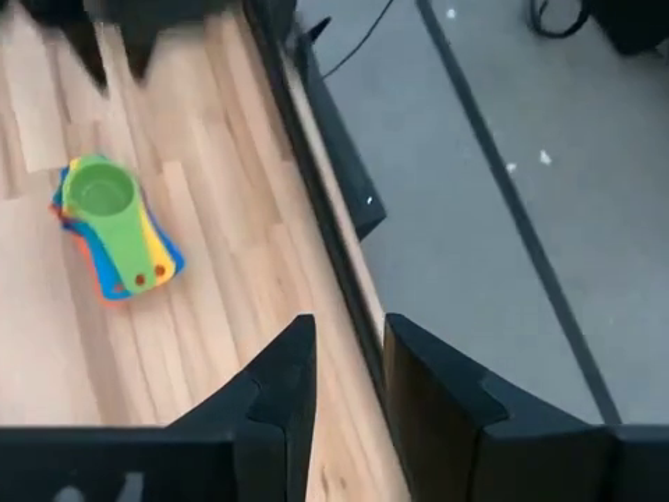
1. depth check: the surface at (520, 428) vs the surface at (499, 292), which is farther
the surface at (499, 292)
2. depth check: the surface at (240, 299) vs the surface at (583, 55), which is farther
the surface at (583, 55)
3. depth check: the surface at (38, 135) vs the surface at (581, 25), which is farther
the surface at (581, 25)
4. In this picture, how far from the camera is the surface at (304, 335)? Roughly is fine.
0.09 meters
5. Let me check the distance from the surface at (583, 55) to the surface at (304, 335). Roughly is fine.
2.43 meters
6. Report the point-to-point distance between the surface at (520, 428) and the surface at (581, 25). Roughly is fine.
2.46 meters
